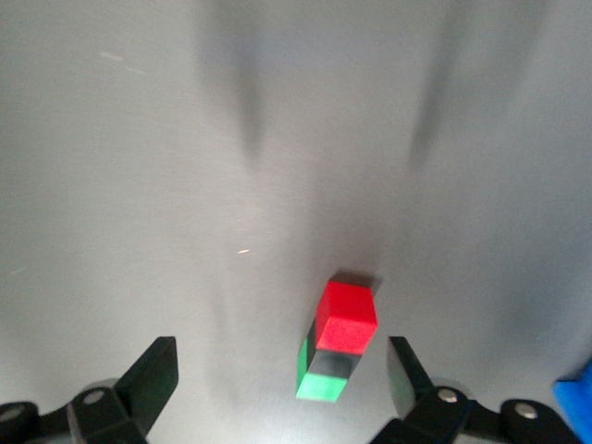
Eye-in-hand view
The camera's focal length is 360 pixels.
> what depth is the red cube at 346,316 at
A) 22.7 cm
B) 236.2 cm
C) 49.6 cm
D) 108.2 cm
A
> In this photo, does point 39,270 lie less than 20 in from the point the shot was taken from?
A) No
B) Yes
B
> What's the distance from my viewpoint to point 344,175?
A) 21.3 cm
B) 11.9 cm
A
